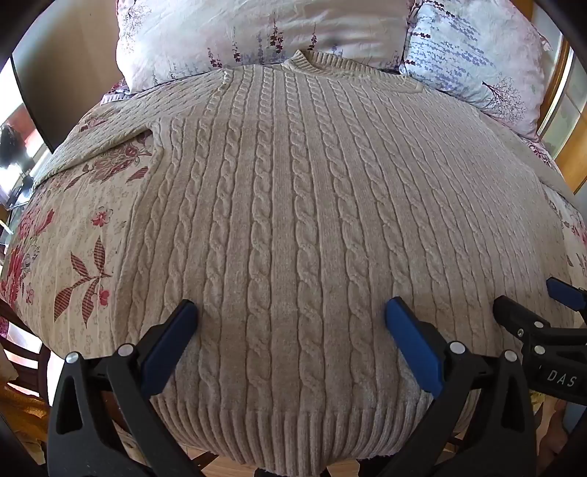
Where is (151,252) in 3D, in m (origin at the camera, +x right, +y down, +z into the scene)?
(-0.088, 0.008, 0.121)

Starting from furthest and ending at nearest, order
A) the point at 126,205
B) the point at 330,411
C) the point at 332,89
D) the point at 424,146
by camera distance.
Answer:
the point at 332,89 > the point at 424,146 > the point at 126,205 > the point at 330,411

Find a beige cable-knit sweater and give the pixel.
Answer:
[293,202]

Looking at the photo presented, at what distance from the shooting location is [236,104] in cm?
20.8

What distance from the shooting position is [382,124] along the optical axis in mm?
190

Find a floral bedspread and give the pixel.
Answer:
[91, 235]

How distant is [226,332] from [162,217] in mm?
89

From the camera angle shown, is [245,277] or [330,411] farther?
[245,277]

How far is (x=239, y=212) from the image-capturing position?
137 mm

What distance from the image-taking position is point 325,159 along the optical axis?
15.8cm

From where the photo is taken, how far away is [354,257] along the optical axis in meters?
0.120

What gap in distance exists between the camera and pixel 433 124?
20.3 cm

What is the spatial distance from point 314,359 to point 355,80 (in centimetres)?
33.1

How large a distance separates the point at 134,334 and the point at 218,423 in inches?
2.63

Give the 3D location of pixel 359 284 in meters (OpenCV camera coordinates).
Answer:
(0.035, 0.023, 0.112)

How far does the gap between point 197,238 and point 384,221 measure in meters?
0.114

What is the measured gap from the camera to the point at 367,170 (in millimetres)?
154

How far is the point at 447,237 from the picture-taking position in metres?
0.126

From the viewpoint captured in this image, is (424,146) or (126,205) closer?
(126,205)
